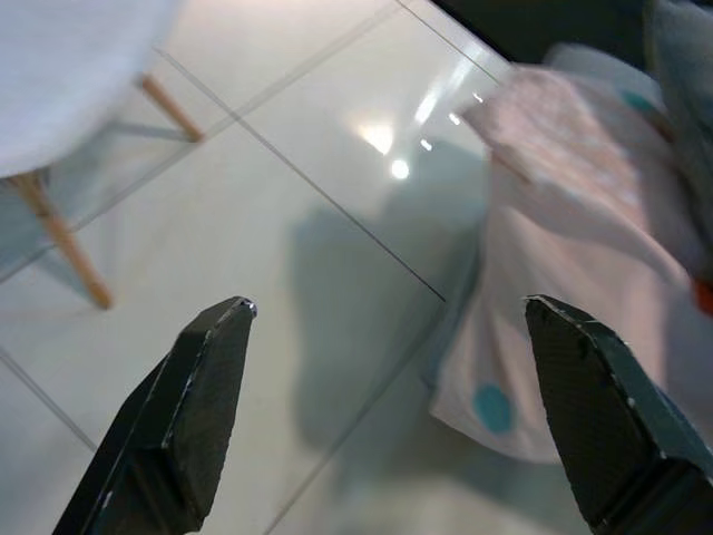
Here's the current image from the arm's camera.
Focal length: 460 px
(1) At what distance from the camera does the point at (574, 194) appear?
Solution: 39.7 centimetres
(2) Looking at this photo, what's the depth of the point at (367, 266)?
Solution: 89.7 centimetres
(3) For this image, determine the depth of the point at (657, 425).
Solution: 6.8 centimetres
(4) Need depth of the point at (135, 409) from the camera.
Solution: 7.0 centimetres
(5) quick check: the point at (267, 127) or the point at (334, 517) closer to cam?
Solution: The point at (334, 517)
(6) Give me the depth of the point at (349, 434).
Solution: 78.3 centimetres
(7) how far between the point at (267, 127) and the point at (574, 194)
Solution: 73.9 centimetres
